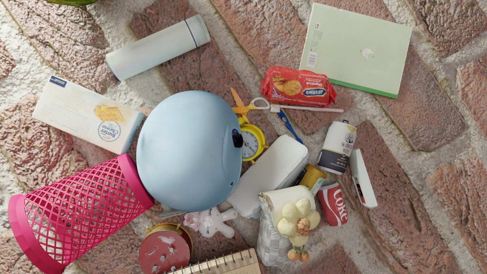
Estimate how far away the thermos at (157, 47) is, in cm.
78.3
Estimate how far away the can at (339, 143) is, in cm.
81.0
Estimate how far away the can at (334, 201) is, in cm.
81.2
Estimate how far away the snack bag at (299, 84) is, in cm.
80.0
